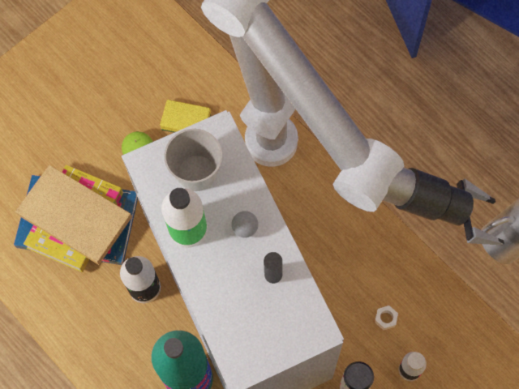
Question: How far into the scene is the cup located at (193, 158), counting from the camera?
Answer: ~1.71 meters

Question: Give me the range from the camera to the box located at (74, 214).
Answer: ~1.97 meters

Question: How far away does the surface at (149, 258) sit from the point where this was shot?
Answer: ~2.02 meters

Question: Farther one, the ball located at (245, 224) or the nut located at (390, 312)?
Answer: the nut

